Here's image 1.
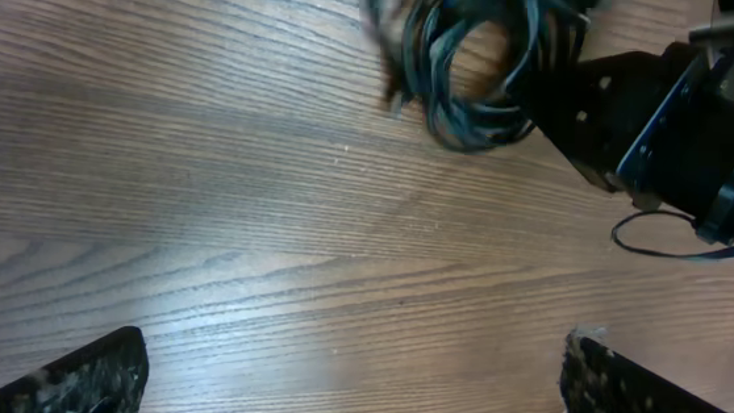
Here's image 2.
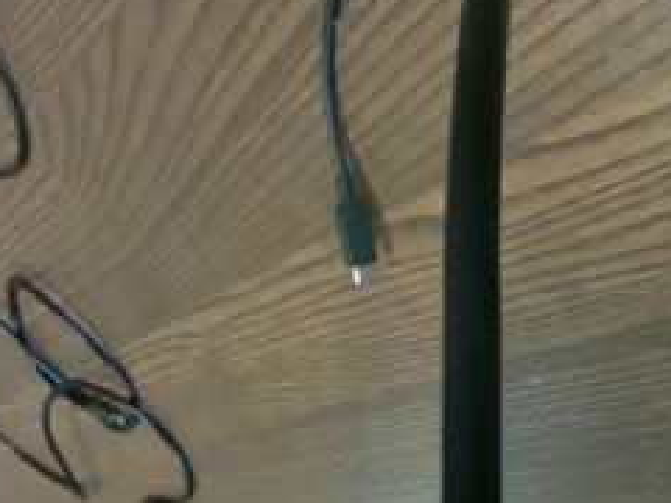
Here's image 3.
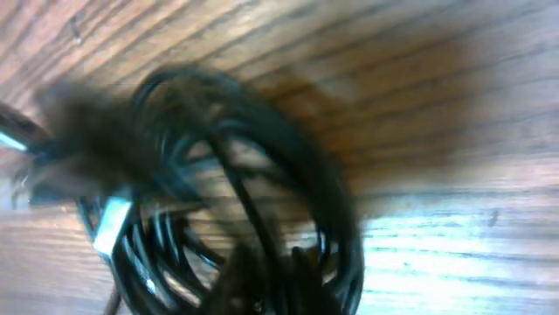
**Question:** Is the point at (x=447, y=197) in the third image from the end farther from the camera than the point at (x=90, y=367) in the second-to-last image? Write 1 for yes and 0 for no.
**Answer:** 0

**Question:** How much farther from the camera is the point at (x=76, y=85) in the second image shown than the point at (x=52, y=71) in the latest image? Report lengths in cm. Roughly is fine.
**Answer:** 32 centimetres

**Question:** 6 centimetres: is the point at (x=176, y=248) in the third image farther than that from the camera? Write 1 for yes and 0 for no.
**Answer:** 1

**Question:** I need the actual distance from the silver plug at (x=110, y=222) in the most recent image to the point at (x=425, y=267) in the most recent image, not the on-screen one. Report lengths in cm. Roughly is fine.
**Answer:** 12 centimetres

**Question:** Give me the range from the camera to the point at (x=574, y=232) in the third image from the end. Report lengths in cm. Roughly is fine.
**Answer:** 39 centimetres

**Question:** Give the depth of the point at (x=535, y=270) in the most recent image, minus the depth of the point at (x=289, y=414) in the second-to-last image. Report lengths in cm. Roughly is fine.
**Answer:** -39 centimetres

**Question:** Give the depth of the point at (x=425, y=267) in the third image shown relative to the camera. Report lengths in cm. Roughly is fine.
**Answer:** 10 centimetres

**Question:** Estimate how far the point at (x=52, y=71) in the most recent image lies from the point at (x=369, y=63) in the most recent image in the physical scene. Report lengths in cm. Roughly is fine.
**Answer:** 14 centimetres

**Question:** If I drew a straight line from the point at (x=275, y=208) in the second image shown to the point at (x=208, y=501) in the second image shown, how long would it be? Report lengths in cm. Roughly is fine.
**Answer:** 27 centimetres

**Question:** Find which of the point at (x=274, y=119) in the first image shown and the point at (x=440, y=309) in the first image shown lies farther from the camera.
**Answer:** the point at (x=440, y=309) in the first image shown

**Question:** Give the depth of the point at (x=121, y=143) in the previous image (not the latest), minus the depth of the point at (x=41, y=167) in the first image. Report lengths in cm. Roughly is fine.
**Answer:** 22 centimetres

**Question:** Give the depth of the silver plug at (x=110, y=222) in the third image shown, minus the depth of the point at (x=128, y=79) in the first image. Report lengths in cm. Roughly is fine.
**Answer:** -12 centimetres

